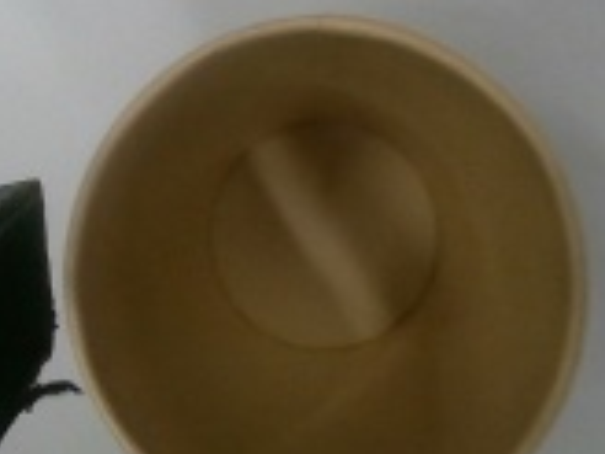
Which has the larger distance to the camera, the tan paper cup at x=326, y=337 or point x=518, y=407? the tan paper cup at x=326, y=337
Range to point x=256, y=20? about 18.8cm
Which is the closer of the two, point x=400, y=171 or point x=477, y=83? point x=477, y=83
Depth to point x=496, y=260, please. about 14.7cm
